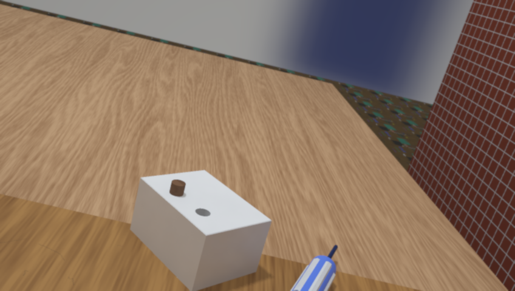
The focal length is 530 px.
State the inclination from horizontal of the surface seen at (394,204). about 0 deg
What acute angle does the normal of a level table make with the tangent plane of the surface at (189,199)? about 90 deg
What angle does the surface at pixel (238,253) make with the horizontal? about 90 deg
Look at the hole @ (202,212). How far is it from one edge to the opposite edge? about 1.0 centimeters
